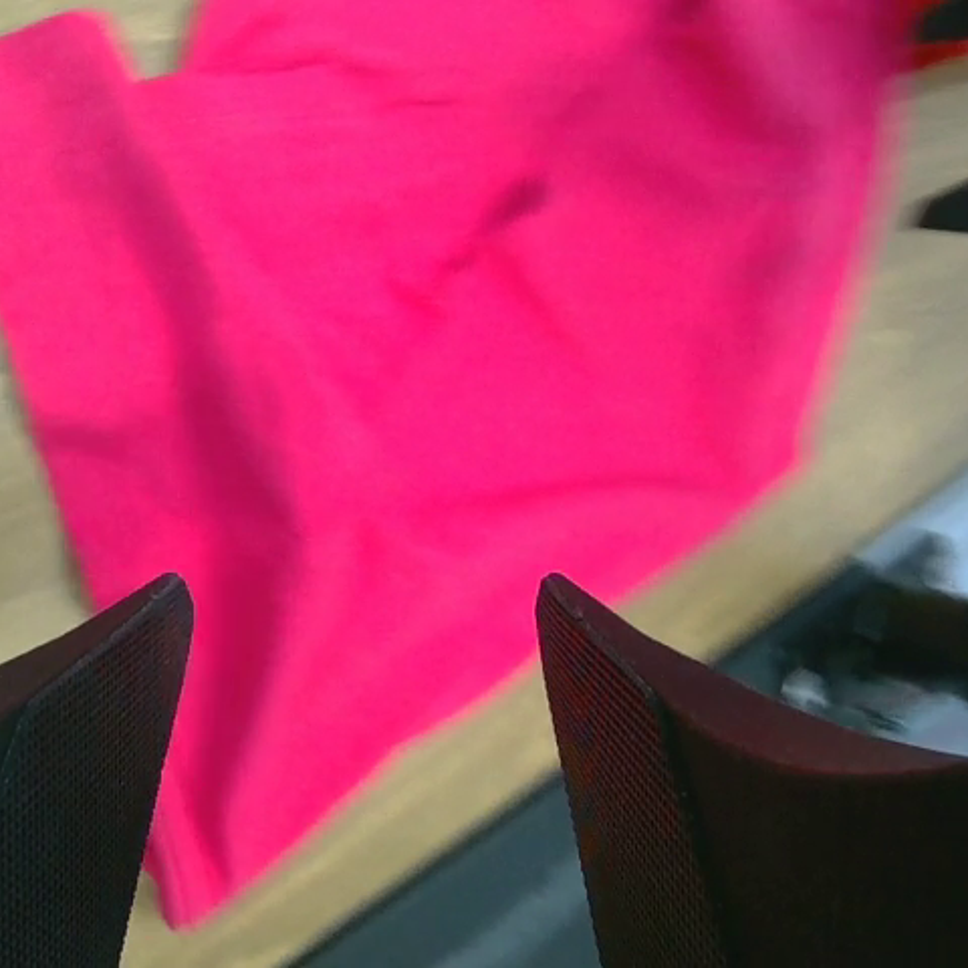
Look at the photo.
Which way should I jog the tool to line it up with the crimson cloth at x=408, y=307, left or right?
Right!

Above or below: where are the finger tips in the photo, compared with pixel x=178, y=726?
The finger tips appear above pixel x=178, y=726 in the photo.

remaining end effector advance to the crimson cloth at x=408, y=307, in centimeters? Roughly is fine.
Roughly 17cm ahead of the tips.

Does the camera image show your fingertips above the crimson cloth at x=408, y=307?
No.

